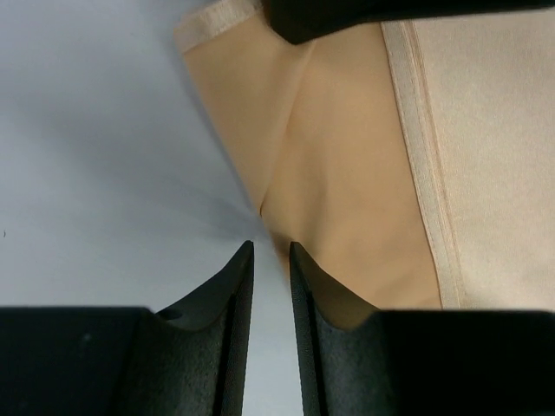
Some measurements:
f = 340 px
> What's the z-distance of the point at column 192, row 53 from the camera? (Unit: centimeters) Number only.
11.6
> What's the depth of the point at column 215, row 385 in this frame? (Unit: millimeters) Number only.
62
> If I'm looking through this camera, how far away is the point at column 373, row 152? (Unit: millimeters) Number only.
134
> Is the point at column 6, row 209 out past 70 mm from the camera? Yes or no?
yes
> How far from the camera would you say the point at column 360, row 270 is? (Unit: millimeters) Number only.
155
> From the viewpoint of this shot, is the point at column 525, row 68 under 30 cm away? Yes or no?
yes
